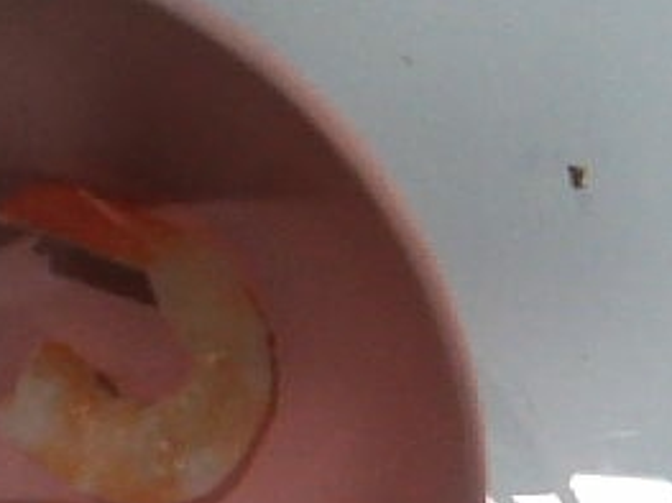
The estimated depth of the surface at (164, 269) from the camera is 188 millimetres.
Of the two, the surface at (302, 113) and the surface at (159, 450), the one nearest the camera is the surface at (302, 113).
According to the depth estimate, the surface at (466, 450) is 150 millimetres from the camera.
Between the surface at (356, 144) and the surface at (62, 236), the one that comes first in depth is the surface at (356, 144).
